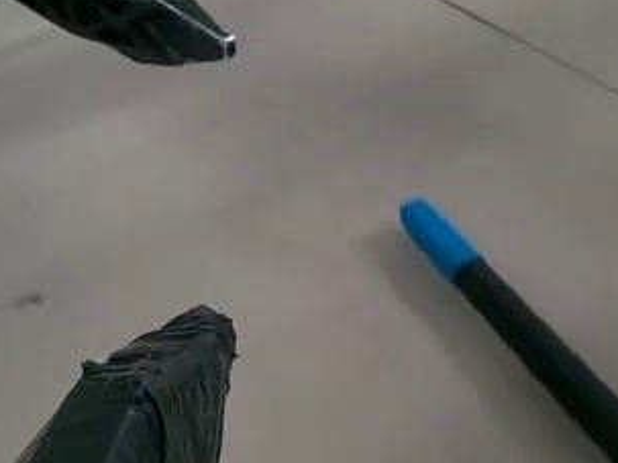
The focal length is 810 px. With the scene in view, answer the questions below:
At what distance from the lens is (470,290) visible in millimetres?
224

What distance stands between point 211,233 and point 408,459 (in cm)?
10.6

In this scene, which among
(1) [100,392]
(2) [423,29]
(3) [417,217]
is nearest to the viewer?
(1) [100,392]

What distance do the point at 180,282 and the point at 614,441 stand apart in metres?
0.134

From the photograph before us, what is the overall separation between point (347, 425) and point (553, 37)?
19.6cm

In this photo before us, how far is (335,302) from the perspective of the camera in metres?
0.235

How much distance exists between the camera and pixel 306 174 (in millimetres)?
279

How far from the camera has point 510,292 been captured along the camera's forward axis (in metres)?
0.219

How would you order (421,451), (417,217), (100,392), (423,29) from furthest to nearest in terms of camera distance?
(423,29)
(417,217)
(421,451)
(100,392)

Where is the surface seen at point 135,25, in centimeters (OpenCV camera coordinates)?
(-4.2, -5.0, 20.2)

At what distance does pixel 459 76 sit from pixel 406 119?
0.033 m

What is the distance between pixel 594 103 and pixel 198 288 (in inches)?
6.13

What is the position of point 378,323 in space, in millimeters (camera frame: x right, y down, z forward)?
(20, 26, 226)

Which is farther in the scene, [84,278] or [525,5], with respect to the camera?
[525,5]

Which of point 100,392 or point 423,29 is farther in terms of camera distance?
point 423,29

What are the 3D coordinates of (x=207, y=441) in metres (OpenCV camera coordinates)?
(-0.011, 0.024, 0.090)

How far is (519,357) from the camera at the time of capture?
210 millimetres

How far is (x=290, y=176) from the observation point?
27.9 cm

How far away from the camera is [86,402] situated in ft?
0.243

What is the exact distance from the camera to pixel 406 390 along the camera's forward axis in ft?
0.681

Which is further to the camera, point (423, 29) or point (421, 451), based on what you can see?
point (423, 29)

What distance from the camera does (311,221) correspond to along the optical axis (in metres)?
0.262

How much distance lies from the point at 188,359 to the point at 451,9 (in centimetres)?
29.6
